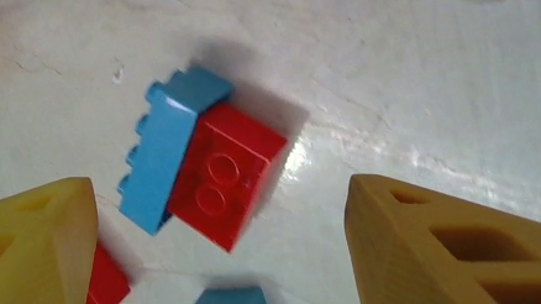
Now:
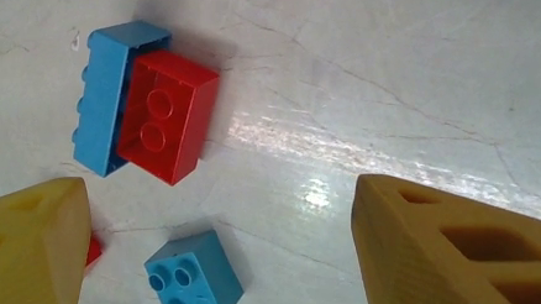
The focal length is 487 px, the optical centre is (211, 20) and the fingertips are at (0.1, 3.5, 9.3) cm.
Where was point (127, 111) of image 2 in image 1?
[184, 169]
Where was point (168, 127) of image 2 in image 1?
[230, 194]
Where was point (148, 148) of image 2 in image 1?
[205, 212]
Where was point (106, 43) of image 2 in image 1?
[171, 103]
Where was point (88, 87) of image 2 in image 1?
[144, 140]
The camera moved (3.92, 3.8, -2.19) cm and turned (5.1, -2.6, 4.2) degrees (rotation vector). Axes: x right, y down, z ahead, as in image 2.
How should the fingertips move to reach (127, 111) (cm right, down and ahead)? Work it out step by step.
In image 1: (184, 169)
Lens distortion: small
Without the rotation = (184, 169) rotated by (-5.1, 2.6, -4.2) degrees = (219, 218)
Disparity in y = 218 - 111 = 107 px
Pixels from centre = 218 - 20 = 198 px
Depth = (focal length * move down - pixels from centre * move ahead) / disparity = (487 * 3.8 - 198 * (-2.19)) / 107 = (1850.6 - (-433.62)) / 107 = 2284.22 / 107 = 21.3 cm
Right of the camera = (x - centre x) * depth / focal length = (127 - 211) * 21.3 / 487 = -3.7 cm
Down from the camera = (y - centre y) * depth / focal length = (111 - 20) * 21.3 / 487 = 4.0 cm
Offset = (right, down, depth) - fingertips = (-3.7, 4.0, 21.3) - (0.1, 3.5, 9.3) = (-3.8, 0.5, 12.0) cm
Between the fingers? no
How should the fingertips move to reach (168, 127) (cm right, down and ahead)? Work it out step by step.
In image 1: (230, 194)
Lens distortion: small
Without the rotation = (230, 194) rotated by (-5.1, 2.6, -4.2) degrees = (268, 243)
Disparity in y = 243 - 127 = 116 px
Pixels from centre = 243 - 20 = 223 px
Depth = (focal length * move down - pixels from centre * move ahead) / disparity = (487 * 3.8 - 223 * (-2.19)) / 116 = (1850.6 - (-488.37)) / 116 = 2338.97 / 116 = 20.2 cm
Right of the camera = (x - centre x) * depth / focal length = (168 - 211) * 20.2 / 487 = -1.8 cm
Down from the camera = (y - centre y) * depth / focal length = (127 - 20) * 20.2 / 487 = 4.4 cm
Offset = (right, down, depth) - fingertips = (-1.8, 4.4, 20.2) - (0.1, 3.5, 9.3) = (-1.9, 0.9, 10.9) cm
Between the fingers? no
